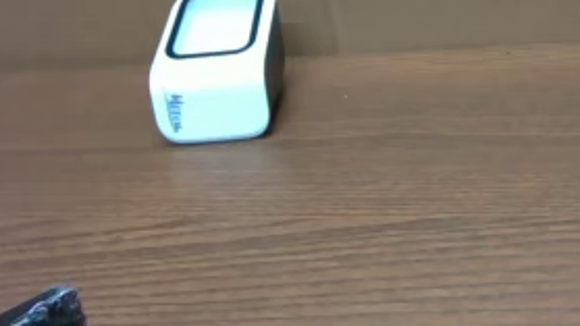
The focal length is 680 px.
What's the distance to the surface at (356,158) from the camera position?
0.487 m

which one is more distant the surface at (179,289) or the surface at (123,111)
The surface at (123,111)

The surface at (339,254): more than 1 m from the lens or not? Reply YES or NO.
NO

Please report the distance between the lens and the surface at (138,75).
0.699 m

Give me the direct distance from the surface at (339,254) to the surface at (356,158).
0.103 m

